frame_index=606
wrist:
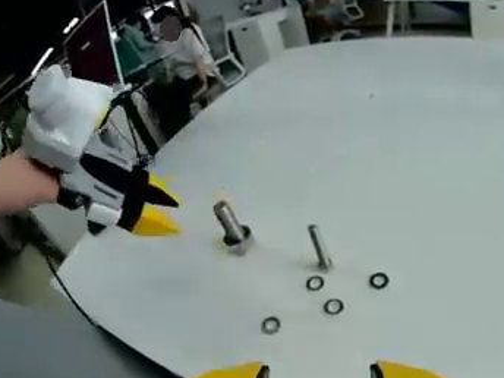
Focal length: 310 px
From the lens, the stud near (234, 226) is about 35.5 cm away.
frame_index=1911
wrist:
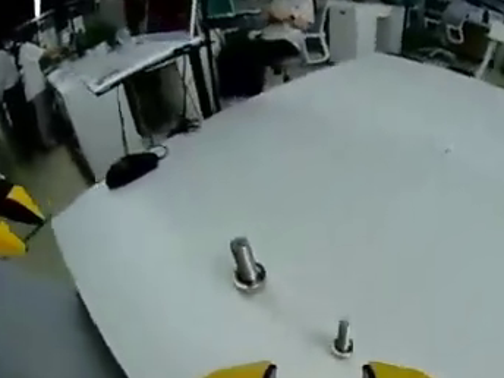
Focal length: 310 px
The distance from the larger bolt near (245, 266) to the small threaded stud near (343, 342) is 12.0 cm.
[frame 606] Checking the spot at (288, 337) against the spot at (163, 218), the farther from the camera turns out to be the spot at (163, 218).
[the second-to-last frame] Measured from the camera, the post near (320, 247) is 28.5 cm away.
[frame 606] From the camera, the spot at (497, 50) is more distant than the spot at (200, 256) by 26.9 cm.
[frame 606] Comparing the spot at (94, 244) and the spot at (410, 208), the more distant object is the spot at (94, 244).
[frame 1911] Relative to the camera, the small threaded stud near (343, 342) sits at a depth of 22.9 cm.
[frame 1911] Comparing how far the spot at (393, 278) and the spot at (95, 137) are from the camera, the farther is the spot at (95, 137).
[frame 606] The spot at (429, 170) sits 35.8 cm from the camera.
